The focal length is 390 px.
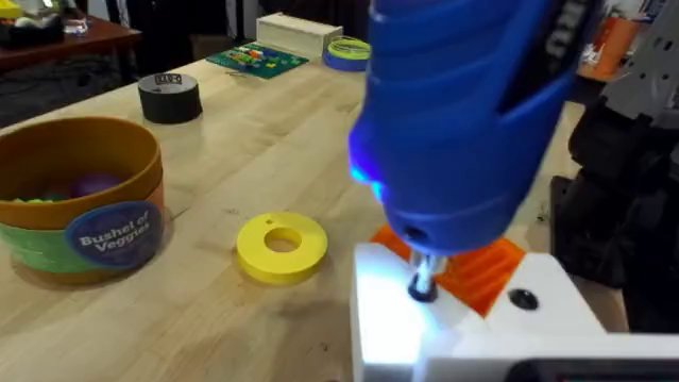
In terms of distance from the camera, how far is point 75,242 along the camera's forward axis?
0.962ft

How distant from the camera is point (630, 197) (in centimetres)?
39.9

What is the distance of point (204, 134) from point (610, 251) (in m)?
0.540

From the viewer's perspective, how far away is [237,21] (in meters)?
2.483

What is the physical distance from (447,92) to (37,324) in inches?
14.14

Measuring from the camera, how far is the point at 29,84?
120.53 inches

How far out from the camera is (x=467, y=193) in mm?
107

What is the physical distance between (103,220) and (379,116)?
0.899 feet

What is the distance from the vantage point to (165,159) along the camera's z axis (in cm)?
50.9

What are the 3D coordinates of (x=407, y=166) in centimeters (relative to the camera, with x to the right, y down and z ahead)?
(1.9, -0.7, 10.6)

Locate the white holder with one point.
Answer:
[426,318]

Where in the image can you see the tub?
(81,197)

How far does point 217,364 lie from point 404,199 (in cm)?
24.3

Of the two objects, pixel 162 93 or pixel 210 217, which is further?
pixel 162 93

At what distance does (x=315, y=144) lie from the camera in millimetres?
584

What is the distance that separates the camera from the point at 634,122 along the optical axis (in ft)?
1.194

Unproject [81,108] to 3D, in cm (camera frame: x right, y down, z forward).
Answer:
(-39.8, -12.8, 59.6)

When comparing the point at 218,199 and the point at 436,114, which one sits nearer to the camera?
the point at 436,114
